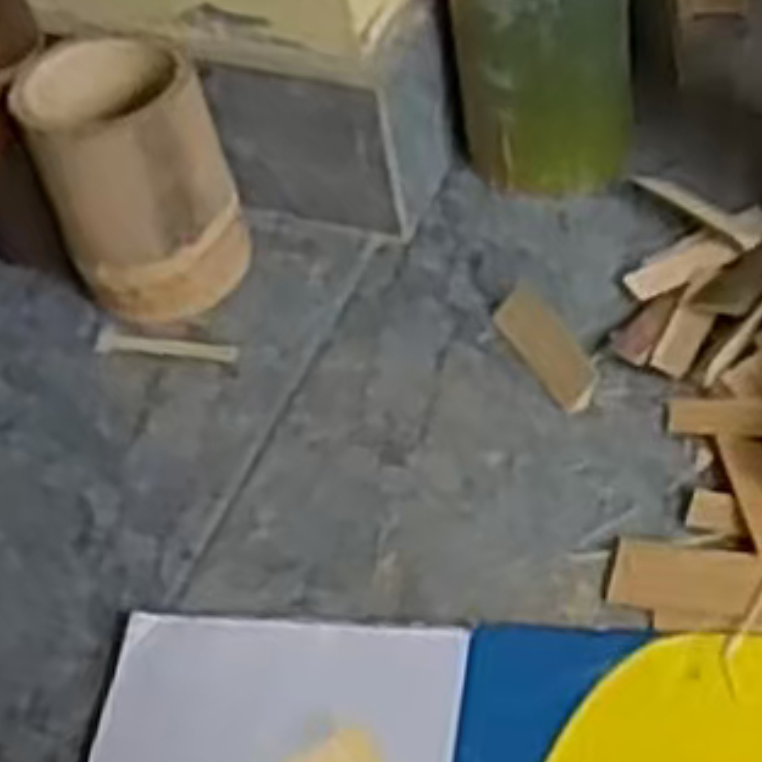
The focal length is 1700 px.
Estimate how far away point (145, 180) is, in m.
0.80
